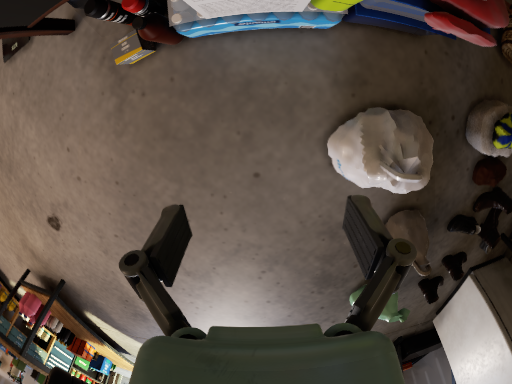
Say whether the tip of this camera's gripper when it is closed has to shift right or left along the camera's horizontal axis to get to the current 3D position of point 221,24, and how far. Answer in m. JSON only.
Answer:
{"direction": "left", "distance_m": 0.100}

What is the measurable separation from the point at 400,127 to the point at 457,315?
192.9 centimetres

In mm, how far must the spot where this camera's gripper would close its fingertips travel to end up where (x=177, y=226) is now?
52

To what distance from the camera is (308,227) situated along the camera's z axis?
3.342 ft

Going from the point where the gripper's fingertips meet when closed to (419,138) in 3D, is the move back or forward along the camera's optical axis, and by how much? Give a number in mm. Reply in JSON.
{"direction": "forward", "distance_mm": 437}

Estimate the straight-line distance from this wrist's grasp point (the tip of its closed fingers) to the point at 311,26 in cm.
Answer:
69.3

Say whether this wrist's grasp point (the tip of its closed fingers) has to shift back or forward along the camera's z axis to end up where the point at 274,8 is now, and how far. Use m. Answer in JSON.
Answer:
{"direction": "forward", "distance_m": 0.261}

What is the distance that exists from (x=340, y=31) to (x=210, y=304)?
64.03 inches

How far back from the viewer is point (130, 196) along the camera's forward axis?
37.77 inches

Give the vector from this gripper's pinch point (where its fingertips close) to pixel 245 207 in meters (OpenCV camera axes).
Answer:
(-0.051, 0.051, 0.834)

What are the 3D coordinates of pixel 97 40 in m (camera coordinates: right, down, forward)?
(-0.618, -0.590, 0.598)

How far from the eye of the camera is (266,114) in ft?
2.52

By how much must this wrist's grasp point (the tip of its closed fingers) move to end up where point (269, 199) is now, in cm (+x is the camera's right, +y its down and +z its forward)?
(5.0, 1.7, 81.1)

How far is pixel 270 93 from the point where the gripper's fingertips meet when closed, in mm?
691

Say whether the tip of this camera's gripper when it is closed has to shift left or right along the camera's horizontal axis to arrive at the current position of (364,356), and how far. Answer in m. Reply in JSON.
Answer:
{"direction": "right", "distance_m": 0.020}

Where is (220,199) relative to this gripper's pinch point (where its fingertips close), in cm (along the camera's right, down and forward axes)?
(-15.5, 1.7, 81.7)

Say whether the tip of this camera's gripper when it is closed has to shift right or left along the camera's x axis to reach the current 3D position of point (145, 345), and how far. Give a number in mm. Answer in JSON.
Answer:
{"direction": "left", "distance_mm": 36}

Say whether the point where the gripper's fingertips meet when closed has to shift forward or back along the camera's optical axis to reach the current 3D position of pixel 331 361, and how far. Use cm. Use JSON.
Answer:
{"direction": "back", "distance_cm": 9.5}

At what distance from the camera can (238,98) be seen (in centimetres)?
74.1

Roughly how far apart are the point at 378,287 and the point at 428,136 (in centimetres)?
77.0
